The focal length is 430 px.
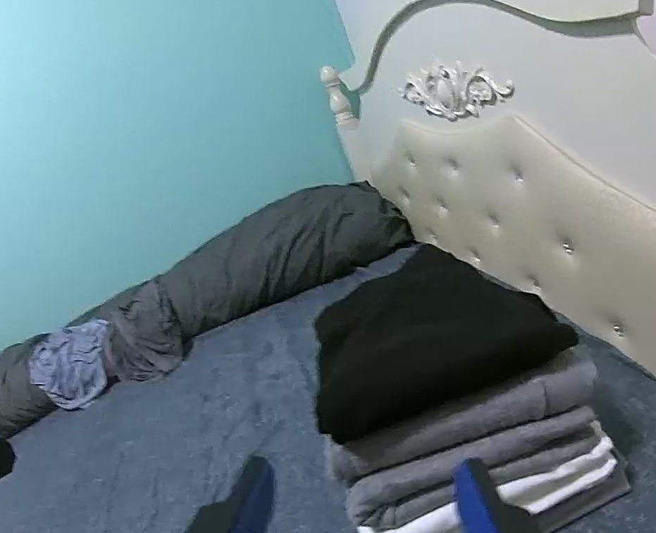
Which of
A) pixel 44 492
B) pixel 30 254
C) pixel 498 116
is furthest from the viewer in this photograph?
pixel 30 254

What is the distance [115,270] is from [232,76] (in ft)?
2.485

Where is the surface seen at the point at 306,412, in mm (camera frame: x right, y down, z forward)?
(-39, 247, 705)

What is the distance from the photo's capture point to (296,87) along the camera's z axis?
1379 mm

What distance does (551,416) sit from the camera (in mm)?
312

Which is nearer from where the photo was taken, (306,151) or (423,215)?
(423,215)

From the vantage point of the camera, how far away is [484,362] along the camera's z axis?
0.310 metres

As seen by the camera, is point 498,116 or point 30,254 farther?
point 30,254

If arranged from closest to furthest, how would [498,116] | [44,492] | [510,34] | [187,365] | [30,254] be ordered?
1. [510,34]
2. [498,116]
3. [44,492]
4. [187,365]
5. [30,254]

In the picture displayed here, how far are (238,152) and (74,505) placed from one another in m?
1.136

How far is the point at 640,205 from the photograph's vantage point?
0.399 m

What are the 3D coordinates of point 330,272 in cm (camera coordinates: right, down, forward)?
(0.6, 1.6, 113.2)

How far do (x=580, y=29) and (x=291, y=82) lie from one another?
1122 mm

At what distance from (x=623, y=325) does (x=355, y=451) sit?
0.419m

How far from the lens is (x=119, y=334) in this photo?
1.096 meters

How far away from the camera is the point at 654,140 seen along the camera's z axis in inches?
13.85

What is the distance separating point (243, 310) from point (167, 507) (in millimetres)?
604

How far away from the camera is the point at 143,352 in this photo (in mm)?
1078

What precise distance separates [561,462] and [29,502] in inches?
40.50

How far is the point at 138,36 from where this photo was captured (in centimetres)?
121.0

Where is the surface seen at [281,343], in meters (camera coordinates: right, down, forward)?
(-0.106, 0.171, 0.962)

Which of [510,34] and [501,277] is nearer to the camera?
[510,34]

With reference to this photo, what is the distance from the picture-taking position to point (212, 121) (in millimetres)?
1351
